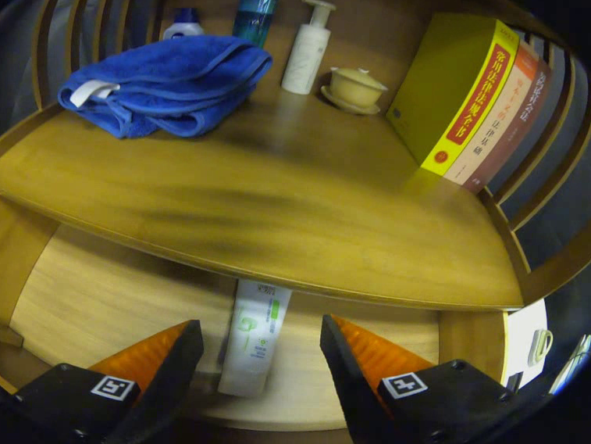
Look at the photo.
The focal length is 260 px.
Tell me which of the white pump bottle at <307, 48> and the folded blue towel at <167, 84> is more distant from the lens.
The white pump bottle

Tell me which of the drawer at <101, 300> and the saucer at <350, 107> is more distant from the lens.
The saucer

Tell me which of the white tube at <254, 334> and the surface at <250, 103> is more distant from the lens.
The surface at <250, 103>

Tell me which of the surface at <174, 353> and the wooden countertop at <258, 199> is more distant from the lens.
The wooden countertop at <258, 199>

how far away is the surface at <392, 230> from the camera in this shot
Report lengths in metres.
0.179 metres

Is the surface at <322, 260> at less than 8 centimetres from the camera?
No

